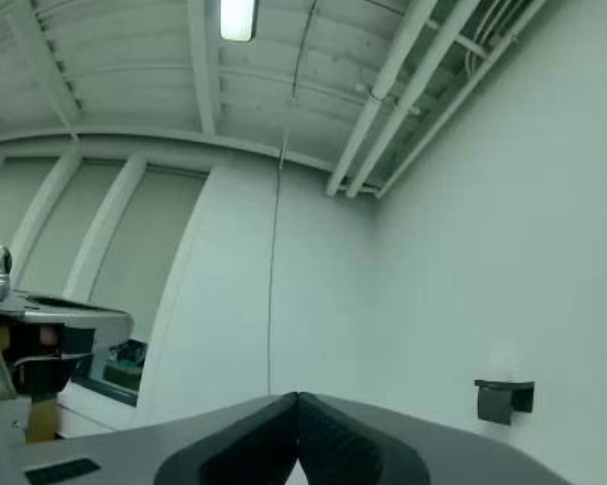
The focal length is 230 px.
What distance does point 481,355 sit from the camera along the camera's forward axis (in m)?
0.662

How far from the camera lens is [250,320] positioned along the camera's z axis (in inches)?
53.78

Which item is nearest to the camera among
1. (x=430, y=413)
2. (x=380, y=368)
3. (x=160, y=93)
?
(x=430, y=413)

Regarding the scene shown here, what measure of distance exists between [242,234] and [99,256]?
3.690ft

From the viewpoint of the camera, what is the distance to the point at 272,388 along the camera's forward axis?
119.7 cm

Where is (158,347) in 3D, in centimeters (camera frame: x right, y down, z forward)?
(-90.0, 61.3, 115.2)

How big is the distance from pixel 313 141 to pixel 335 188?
1.463 ft

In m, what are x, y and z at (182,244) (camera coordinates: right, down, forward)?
(-0.844, -0.011, 1.494)

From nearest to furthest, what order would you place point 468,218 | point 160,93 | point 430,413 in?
point 430,413, point 468,218, point 160,93

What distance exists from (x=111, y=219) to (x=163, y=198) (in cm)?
44.7

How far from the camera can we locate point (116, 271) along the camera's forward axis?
141.4 cm

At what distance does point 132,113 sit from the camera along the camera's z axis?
1679 millimetres

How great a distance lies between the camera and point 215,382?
114.1 centimetres

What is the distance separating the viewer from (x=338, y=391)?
4.136 ft

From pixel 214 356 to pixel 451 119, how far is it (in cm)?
205.9

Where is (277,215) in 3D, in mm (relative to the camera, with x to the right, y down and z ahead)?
(-200, -210, 1758)

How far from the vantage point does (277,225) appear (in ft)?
5.636

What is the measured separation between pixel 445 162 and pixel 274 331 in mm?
1470

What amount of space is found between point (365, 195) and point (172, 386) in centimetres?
210.0

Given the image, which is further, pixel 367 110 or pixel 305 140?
pixel 305 140

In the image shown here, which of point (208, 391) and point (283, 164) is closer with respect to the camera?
point (208, 391)

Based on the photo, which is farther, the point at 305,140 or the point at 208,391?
the point at 305,140

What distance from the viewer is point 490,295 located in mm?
728
